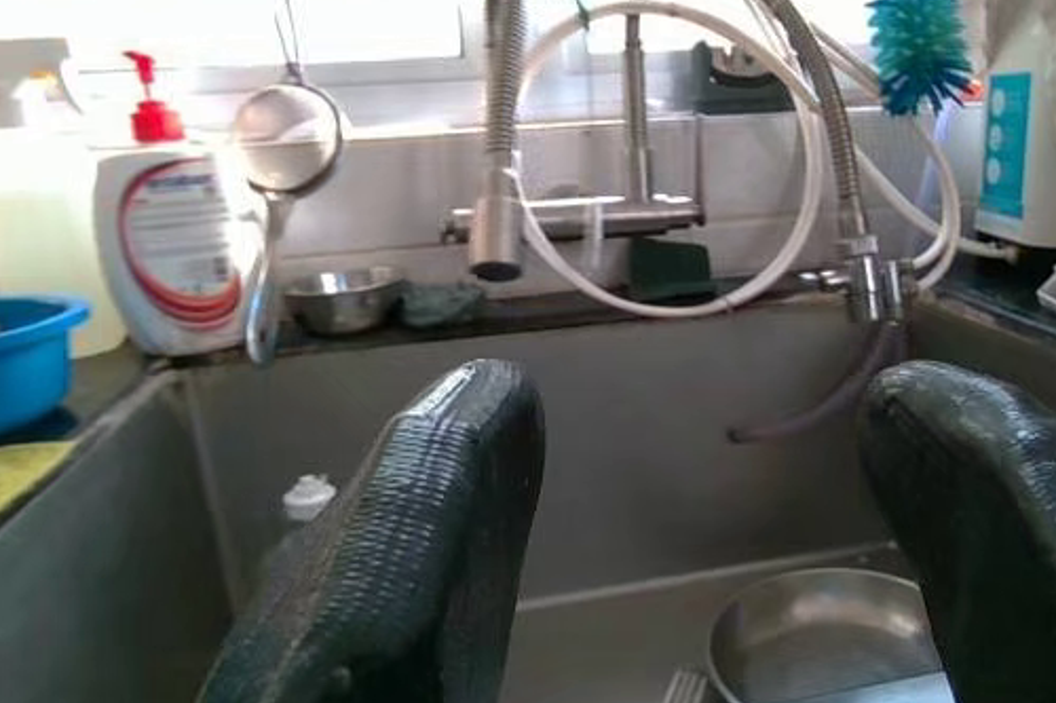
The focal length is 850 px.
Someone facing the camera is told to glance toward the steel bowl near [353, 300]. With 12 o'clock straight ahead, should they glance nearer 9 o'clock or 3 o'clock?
3 o'clock
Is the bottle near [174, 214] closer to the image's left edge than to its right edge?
yes
